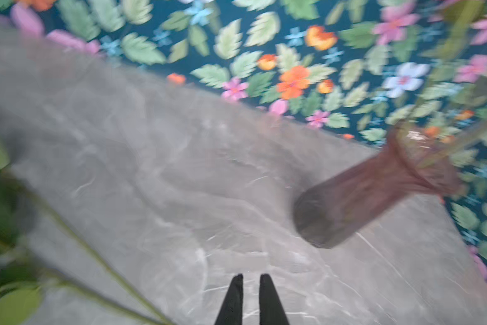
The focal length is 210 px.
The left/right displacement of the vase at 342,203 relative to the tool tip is 5.1 inches right.
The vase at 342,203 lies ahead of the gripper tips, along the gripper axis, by 7.4 inches.
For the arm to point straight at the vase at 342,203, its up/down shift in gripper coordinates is 3.7 inches down.
